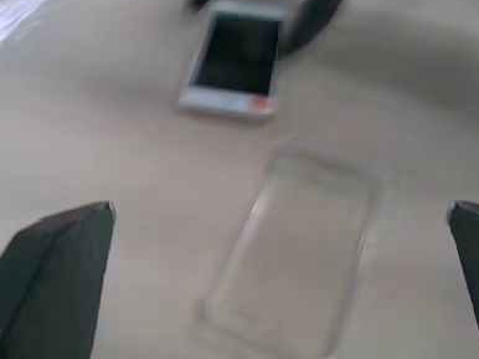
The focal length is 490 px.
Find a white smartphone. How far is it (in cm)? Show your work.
Location: (231, 75)
Edges: (198, 54), (276, 63)
Size in pixels = √((276 − 198)² + (63 − 54)²) = 79 px
Physical size ≈ 5.2 cm
Distance from the camera = focal length × physical size ÷ size in pixels = 490 × 5.2 ÷ 79 = 32.3 cm
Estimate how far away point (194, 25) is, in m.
0.35
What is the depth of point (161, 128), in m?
0.28
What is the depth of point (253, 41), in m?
0.33
